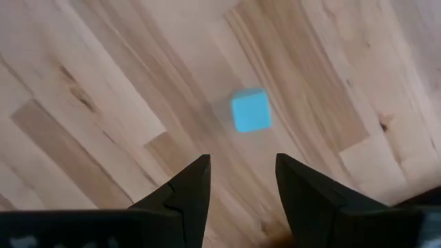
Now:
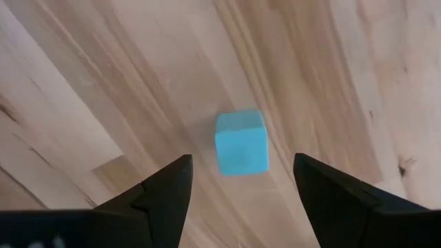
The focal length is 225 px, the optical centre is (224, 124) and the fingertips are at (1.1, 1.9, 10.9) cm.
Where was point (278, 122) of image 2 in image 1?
[277, 95]
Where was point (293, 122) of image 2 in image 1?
[289, 94]
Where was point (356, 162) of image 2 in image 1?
[344, 121]
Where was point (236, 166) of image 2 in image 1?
[247, 124]
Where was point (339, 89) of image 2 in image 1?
[320, 67]
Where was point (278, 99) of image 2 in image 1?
[275, 78]
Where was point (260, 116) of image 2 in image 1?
[263, 91]
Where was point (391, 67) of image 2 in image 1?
[356, 45]
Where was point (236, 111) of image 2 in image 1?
[245, 89]
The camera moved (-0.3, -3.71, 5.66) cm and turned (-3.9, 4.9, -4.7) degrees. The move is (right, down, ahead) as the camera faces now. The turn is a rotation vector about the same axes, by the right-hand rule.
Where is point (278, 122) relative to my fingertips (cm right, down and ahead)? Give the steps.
Same point in image 1: (277, 95)
Lens distortion: small
Without the rotation = (277, 95) rotated by (3.9, -4.9, 4.7) degrees = (260, 84)
Parallax in y = 84 - 122 = -38 px
Pixels from centre = 84 - 124 = -40 px
Depth = (focal length × move down - pixels from centre × move ahead) / parallax = (225 × (-3.71) - (-40) × 5.66) / (-38) = (-834.75 - (-226.4)) / (-38) = -608.35 / (-38) = 16.0 cm
Right of the camera = (x - centre x) × depth / focal length = (278 - 224) × 16.0 / 225 = 3.8 cm
Down from the camera = (y - centre y) × depth / focal length = (122 - 124) × 16.0 / 225 = -0.1 cm
Offset = (right, down, depth) - fingertips = (3.8, -0.1, 16.0) - (1.1, 1.9, 10.9) = (2.7, -2.0, 5.1) cm
Is that point where the fingertips would close? no
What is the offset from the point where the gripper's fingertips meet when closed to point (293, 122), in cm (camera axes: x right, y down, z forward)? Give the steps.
Same point in image 1: (289, 94)
Lens distortion: small
Without the rotation = (289, 94) rotated by (3.9, -4.9, 4.7) degrees = (272, 84)
Parallax in y = 84 - 122 = -38 px
Pixels from centre = 84 - 124 = -40 px
Depth = (focal length × move down - pixels from centre × move ahead) / parallax = (225 × (-3.71) - (-40) × 5.66) / (-38) = (-834.75 - (-226.4)) / (-38) = -608.35 / (-38) = 16.0 cm
Right of the camera = (x - centre x) × depth / focal length = (293 - 224) × 16.0 / 225 = 4.9 cm
Down from the camera = (y - centre y) × depth / focal length = (122 - 124) × 16.0 / 225 = -0.1 cm
Offset = (right, down, depth) - fingertips = (4.9, -0.1, 16.0) - (1.1, 1.9, 10.9) = (3.8, -2.0, 5.1) cm
Is that point where the fingertips would close? no
